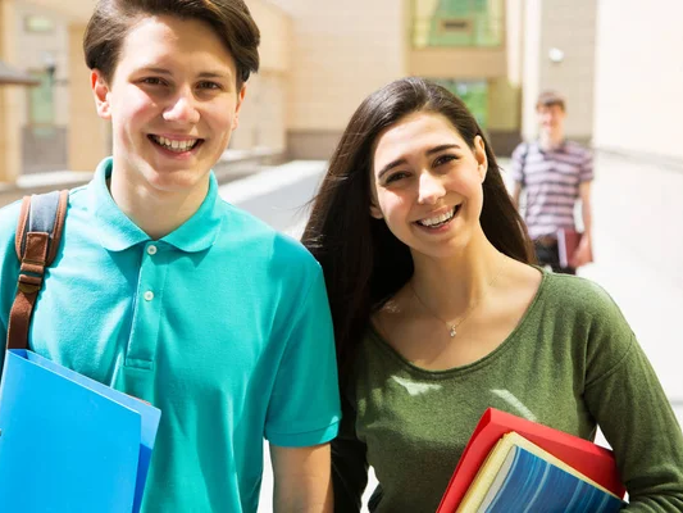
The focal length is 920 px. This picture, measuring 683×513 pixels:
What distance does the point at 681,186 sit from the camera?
10572 millimetres

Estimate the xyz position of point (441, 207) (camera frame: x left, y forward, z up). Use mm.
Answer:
(-229, 2108, 113)

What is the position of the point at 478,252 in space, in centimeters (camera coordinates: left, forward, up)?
(-34, 228, 1)

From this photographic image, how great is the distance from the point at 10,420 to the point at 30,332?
18cm

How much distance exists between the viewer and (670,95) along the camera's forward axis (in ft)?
36.9

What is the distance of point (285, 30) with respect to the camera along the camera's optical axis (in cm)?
3299

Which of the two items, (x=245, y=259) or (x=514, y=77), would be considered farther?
(x=514, y=77)

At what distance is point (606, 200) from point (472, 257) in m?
14.6

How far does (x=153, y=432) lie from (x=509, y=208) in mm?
1209

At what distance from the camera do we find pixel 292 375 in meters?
1.98

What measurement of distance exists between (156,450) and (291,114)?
33.0 metres

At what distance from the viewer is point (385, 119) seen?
7.17 feet

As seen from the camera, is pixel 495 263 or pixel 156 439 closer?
pixel 156 439

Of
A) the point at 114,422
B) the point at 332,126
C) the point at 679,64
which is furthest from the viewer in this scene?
the point at 332,126

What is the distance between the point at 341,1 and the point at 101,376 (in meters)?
33.3

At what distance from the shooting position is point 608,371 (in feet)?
6.62

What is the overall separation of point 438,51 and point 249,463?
34372mm

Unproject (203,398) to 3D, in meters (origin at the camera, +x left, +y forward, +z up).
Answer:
(0.28, 1.89, -0.29)

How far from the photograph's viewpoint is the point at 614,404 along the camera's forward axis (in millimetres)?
2011

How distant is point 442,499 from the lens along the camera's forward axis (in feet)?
6.19

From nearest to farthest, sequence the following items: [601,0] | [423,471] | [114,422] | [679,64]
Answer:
[114,422]
[423,471]
[679,64]
[601,0]

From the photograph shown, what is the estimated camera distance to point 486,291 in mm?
2240

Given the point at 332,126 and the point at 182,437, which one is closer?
the point at 182,437
